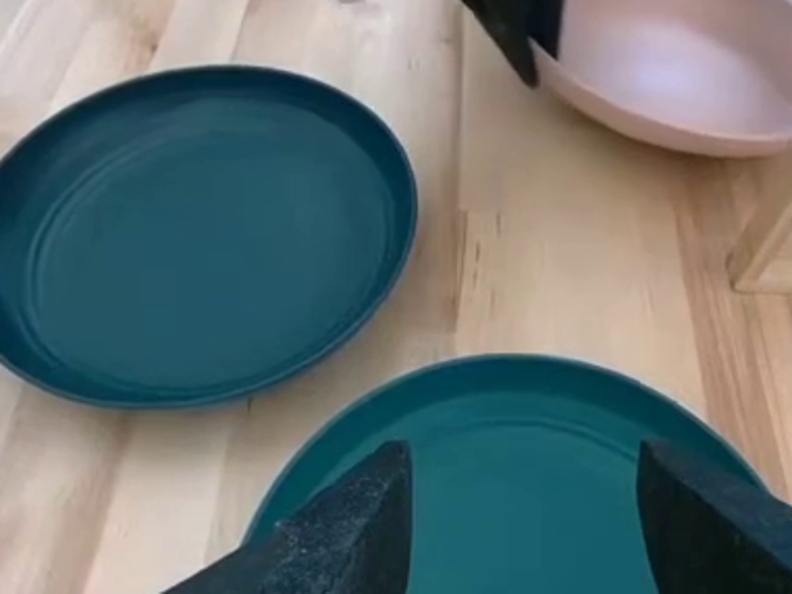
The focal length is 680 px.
Prompt: What translation, sideways and vertical only, points the jaws at the pink plate at column 691, row 55?
Response: Right: 5.0 in and up: 3.2 in.

Prompt: Quick check: fingertips to the pink plate at column 691, row 55, along the approach axis, how far?
Response: 14.1 in.

